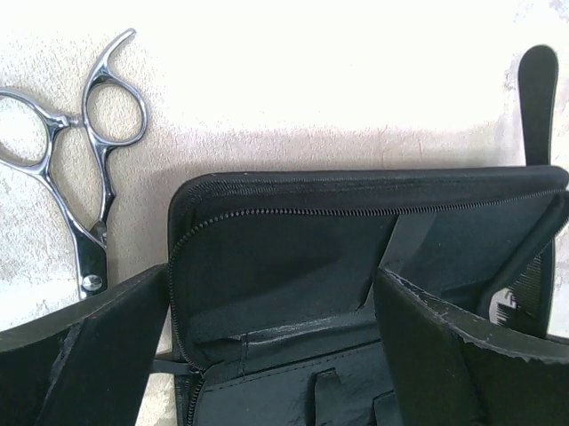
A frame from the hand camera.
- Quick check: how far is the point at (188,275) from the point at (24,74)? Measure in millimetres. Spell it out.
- eighty-nine millimetres
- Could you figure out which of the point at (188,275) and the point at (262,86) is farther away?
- the point at (262,86)
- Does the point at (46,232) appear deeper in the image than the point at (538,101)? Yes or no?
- no
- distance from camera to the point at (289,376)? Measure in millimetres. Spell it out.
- one hundred ninety-one millimetres
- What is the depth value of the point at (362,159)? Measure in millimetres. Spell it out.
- one hundred eighty-three millimetres
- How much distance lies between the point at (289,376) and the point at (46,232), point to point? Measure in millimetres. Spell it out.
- one hundred thirty-eight millimetres
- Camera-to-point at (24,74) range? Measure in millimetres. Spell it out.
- one hundred eighteen millimetres
